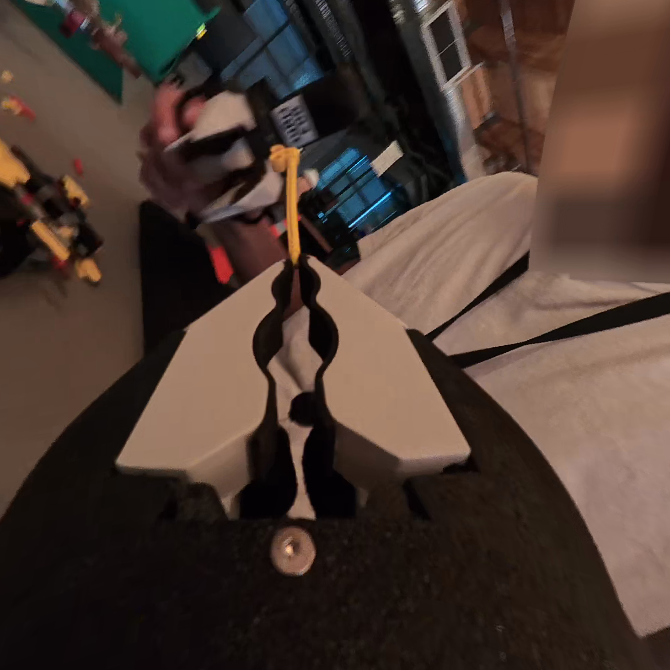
how far the thin yellow plastic axle at pixel (292, 207) from the spot at (282, 665) Around 13.1 cm.
What is the distance between the camera and the thin yellow plastic axle at pixel (292, 207)? Its depth is about 14.2 cm.
Measure the spot at (400, 308) to the spot at (459, 322), straight line. I'd say 5.7 cm.
The spot at (282, 665) and the spot at (578, 315): which is further from the camera? The spot at (578, 315) is the more distant one.
Determine the additional camera distance of the spot at (459, 322) over the spot at (522, 530). About 28.4 cm.
